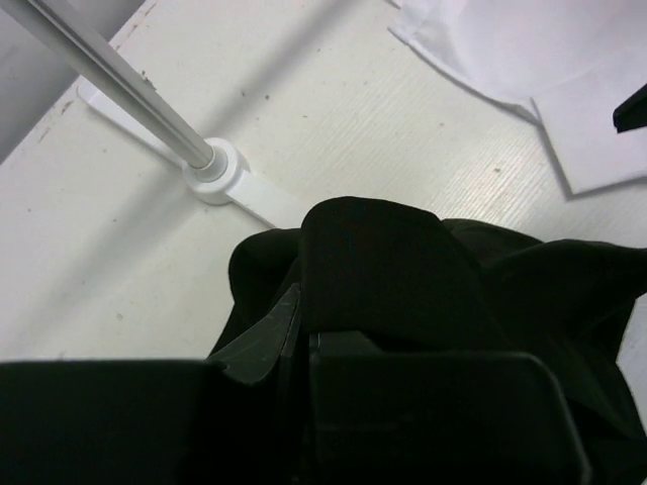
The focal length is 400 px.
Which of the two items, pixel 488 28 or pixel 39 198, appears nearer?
pixel 488 28

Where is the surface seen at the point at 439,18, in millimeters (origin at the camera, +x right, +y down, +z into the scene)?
(107, -217, 370)

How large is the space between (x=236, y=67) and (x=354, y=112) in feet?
0.46

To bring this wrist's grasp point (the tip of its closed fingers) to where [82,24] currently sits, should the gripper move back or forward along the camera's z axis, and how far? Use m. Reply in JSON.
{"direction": "forward", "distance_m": 0.050}

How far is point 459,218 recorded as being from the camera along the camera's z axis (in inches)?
12.43

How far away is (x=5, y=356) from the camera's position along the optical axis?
0.40m

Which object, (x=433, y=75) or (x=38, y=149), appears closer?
(x=433, y=75)

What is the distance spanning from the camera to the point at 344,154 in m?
0.37

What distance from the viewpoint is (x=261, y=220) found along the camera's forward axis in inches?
14.65

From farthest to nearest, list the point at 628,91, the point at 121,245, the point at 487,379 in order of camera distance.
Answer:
1. the point at 121,245
2. the point at 628,91
3. the point at 487,379

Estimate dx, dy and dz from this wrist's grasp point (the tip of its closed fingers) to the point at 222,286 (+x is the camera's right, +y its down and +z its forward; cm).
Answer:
(-9.0, 2.0, 21.9)

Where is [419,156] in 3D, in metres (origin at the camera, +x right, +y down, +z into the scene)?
(0.084, -0.083, 0.357)

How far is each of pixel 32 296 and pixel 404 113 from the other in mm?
418

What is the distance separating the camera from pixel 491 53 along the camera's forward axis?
0.36 m

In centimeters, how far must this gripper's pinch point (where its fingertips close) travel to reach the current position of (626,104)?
15.0

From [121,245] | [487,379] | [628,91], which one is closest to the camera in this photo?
[487,379]

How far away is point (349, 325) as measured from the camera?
93mm

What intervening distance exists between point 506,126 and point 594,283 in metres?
0.18

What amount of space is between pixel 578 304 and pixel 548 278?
2.5 centimetres

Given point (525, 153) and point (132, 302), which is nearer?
point (525, 153)

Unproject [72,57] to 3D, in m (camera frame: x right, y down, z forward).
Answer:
(-0.133, -0.100, 0.205)

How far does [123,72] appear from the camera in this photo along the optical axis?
9.05 inches

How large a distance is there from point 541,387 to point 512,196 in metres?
0.34

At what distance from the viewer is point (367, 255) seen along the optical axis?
0.10 metres

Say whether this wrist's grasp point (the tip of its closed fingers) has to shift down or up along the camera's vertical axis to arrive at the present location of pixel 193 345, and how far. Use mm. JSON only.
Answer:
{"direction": "down", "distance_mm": 73}

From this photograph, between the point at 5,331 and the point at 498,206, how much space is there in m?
0.50

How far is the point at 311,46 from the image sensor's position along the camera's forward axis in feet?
1.31
